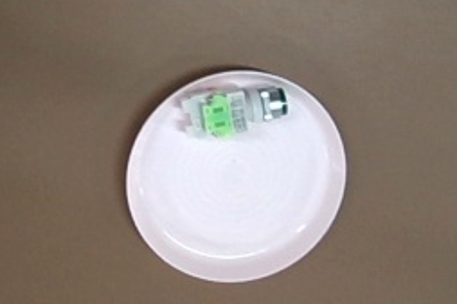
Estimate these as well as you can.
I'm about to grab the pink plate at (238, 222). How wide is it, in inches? About 7.4 inches, judging by the image.
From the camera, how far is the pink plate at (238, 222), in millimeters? Roughly 601 millimeters.
